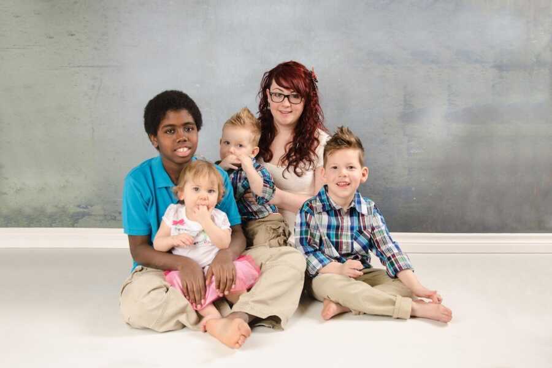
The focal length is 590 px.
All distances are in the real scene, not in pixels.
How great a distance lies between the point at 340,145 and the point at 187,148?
0.65 meters

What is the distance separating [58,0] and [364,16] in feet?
6.15

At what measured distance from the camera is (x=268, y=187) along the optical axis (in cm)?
270

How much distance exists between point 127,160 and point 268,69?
3.49 feet

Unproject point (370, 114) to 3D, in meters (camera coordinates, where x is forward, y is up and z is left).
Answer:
(3.65, 0.43, -0.58)

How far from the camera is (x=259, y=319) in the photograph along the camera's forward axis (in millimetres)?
2299

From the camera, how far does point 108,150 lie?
375 cm

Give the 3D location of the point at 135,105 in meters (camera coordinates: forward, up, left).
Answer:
(3.71, 0.49, 0.88)

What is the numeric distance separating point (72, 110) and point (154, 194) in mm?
1603

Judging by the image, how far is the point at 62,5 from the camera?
3.64 meters

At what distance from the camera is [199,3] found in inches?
142

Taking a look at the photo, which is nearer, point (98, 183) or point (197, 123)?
point (197, 123)

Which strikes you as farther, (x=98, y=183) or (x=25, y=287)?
(x=98, y=183)

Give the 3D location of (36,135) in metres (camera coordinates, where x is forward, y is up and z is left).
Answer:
(3.77, 0.31, 1.53)

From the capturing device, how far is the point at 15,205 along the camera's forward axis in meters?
3.87

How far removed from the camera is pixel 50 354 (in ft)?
6.75

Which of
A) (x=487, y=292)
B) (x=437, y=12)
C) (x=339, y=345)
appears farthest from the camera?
(x=437, y=12)

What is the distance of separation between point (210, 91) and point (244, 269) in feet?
5.27

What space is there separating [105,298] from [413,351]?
1433 mm

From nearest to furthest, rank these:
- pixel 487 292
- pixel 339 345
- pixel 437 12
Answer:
pixel 339 345 < pixel 487 292 < pixel 437 12

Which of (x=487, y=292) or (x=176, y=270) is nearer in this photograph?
(x=176, y=270)

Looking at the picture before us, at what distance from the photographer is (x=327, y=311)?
2.40 m

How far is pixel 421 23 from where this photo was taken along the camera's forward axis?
11.7ft
